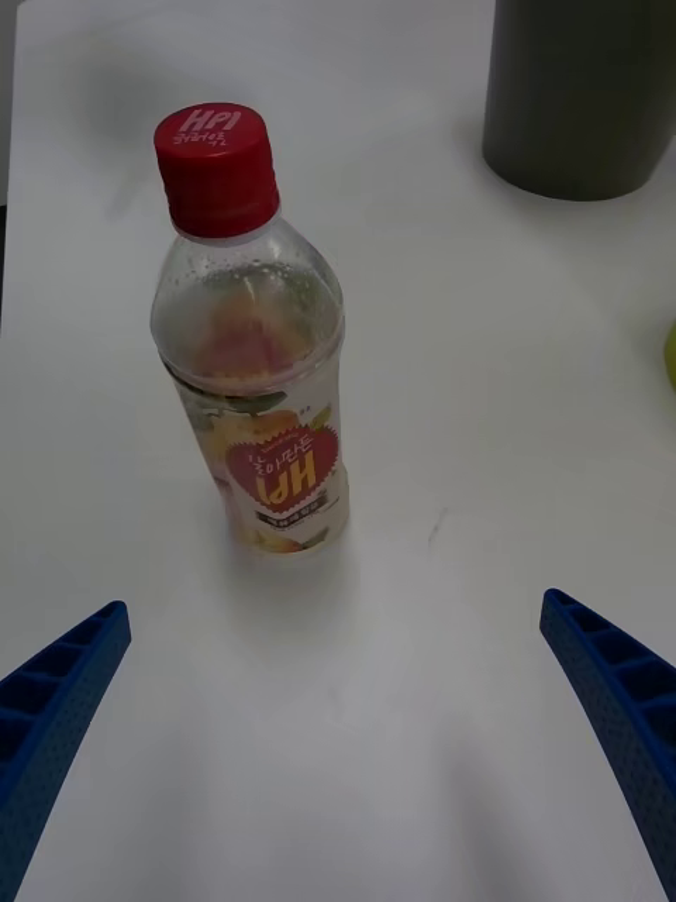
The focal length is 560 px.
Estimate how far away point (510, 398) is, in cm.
35.2
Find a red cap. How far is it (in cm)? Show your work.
Pixel: (211, 171)
Endpoints: (204, 105), (230, 235)
Apparent size = sqrt((230 - 204)**2 + (235 - 105)**2) = 133 px
Physical size ~ 3.4 cm
Depth = focal length * physical size / apparent size = 560 * 3.4 / 133 = 14.3 cm
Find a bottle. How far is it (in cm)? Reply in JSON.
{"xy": [249, 330], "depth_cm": 16.7}
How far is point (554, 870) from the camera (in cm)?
21.6
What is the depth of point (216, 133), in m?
0.139
